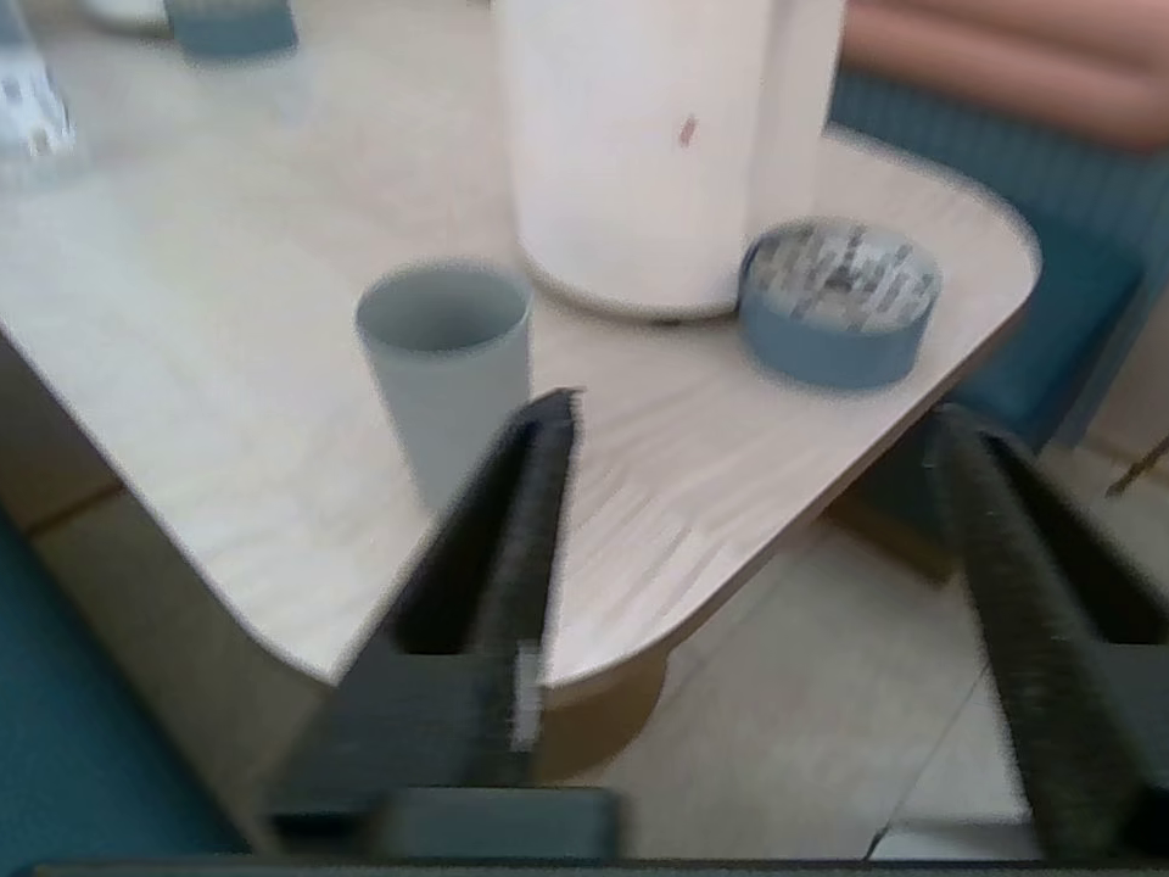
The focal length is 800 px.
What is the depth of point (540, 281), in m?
0.610
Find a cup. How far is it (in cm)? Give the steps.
Position in the image: (445, 312)
Edge pixels: (385, 403), (528, 347)
Span in the image = √((528 - 385)² + (403 - 347)²) = 154 px
Actual span ≈ 7.1 cm
Distance = focal length × actual span / span in the image = 800 × 7.1 / 154 = 36.9 cm
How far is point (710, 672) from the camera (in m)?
1.323
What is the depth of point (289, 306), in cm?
58.6
